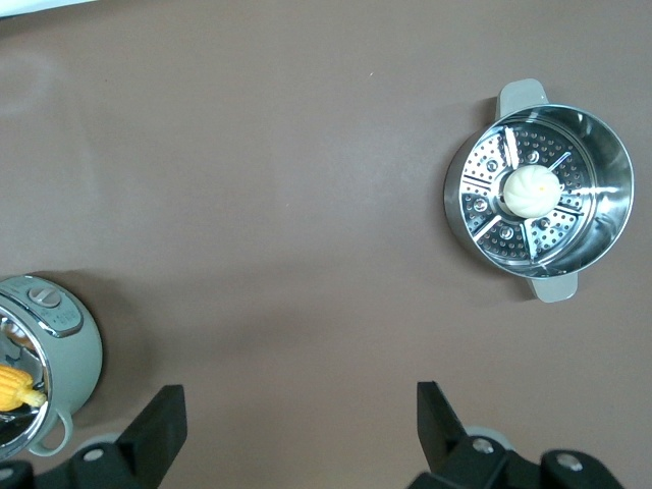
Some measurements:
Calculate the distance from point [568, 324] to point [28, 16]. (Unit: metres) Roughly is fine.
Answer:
around 0.97 m
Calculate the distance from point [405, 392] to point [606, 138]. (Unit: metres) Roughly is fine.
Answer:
around 0.47 m
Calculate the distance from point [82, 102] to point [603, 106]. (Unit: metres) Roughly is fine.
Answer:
around 0.80 m
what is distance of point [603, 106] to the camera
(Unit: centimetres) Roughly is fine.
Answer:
around 59 cm
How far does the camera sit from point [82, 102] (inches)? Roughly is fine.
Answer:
around 24 in
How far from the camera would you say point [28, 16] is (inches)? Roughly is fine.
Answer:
around 24 in
